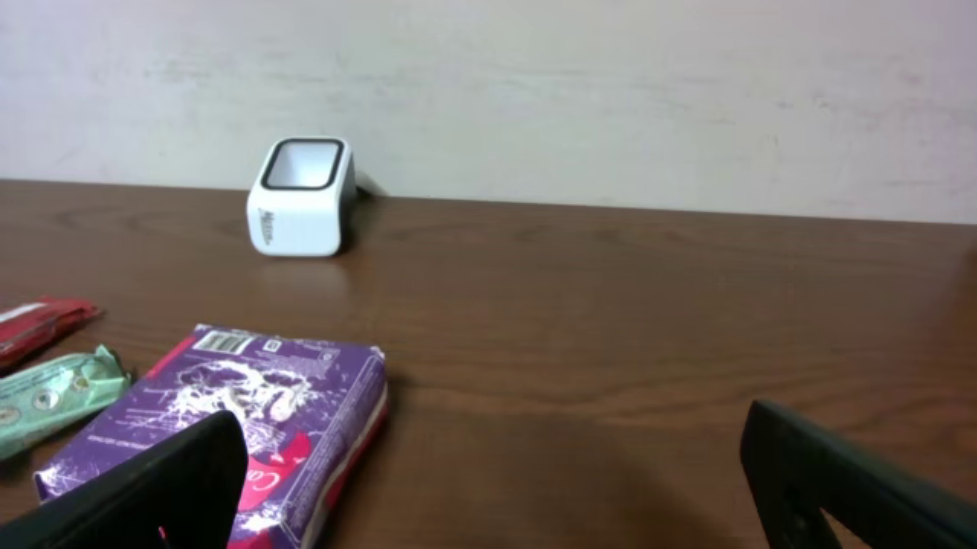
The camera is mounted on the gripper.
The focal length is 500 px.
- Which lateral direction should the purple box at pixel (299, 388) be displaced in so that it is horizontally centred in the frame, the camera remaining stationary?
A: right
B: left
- A
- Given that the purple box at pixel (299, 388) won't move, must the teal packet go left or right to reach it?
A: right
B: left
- A
